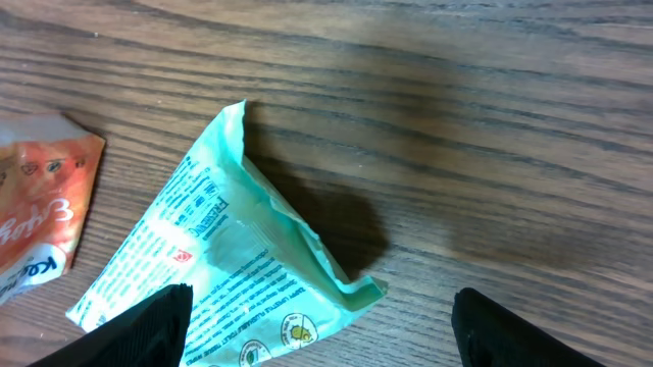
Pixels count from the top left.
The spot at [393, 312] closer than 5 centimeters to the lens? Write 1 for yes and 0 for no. 0
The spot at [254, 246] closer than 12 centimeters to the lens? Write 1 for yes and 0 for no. 1
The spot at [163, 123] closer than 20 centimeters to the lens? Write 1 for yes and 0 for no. 1
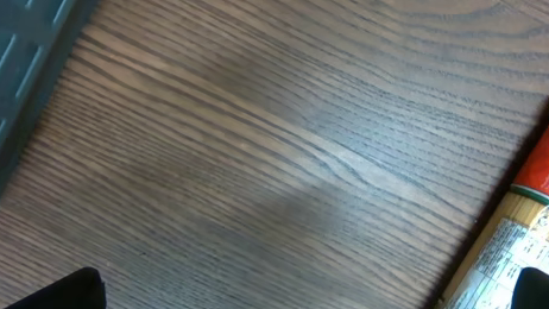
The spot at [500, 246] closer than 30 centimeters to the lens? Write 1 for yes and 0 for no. 1
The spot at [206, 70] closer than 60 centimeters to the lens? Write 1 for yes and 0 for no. 1
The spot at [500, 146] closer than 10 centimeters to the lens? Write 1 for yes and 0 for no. 0
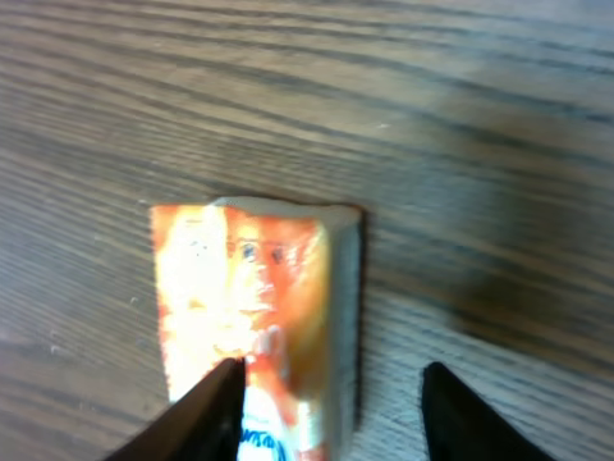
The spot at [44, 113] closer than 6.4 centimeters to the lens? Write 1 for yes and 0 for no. 0
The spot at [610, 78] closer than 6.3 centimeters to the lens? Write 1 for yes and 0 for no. 0
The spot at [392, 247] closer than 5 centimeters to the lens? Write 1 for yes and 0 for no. 0
